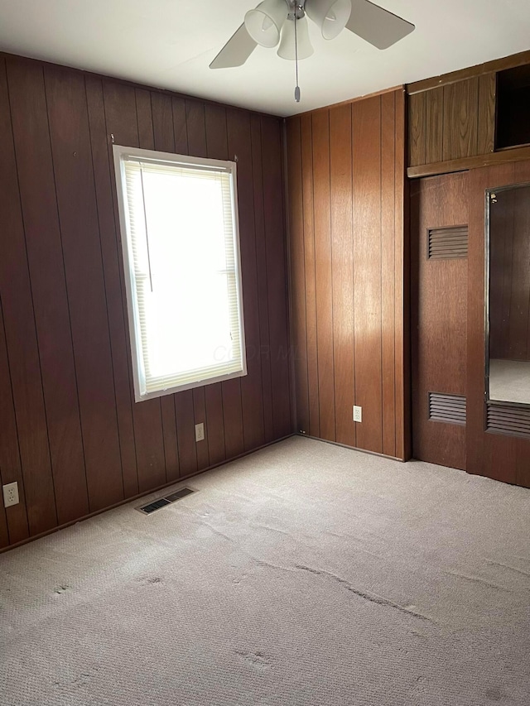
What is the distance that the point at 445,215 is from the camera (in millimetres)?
3352

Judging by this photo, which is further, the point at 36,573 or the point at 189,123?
the point at 189,123

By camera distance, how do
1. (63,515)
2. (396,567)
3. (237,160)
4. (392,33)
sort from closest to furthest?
(392,33), (396,567), (63,515), (237,160)

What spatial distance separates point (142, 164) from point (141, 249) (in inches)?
19.8

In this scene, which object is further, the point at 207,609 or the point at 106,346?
the point at 106,346

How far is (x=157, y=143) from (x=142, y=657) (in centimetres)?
273

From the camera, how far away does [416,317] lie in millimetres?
3584

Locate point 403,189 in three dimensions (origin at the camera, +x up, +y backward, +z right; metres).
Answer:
(1.06, -3.42, 0.90)

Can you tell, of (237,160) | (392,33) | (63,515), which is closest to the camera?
(392,33)

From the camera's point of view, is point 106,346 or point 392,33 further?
point 106,346

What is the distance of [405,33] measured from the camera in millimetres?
1950

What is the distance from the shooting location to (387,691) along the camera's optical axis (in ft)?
5.75

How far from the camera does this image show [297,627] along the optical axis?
2068 mm

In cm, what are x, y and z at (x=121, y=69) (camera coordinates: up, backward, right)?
(153, -285, -78)

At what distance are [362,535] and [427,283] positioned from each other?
170 cm

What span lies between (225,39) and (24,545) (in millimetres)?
2747

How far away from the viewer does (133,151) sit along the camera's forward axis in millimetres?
3094

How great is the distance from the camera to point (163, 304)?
3309mm

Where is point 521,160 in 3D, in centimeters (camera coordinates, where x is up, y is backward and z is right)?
(109, -296, 144)

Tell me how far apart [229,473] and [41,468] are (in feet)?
4.21

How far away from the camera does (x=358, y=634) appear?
2.02 meters

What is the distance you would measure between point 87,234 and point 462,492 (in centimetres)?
265

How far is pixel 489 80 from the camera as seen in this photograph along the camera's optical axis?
299 cm
